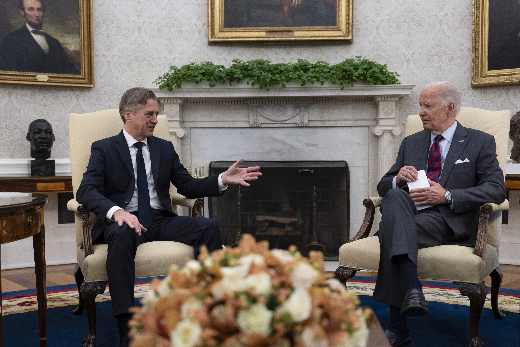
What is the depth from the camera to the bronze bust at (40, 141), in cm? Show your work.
Edge pixels: (40, 119), (40, 159)
True size across the view ≈ 36.7 cm
Size in pixels = 159 - 119 = 40 px
Focal length ≈ 390 px
Depth = focal length · true size / size in pixels = 390 · 36.7 / 40 = 357.8 cm
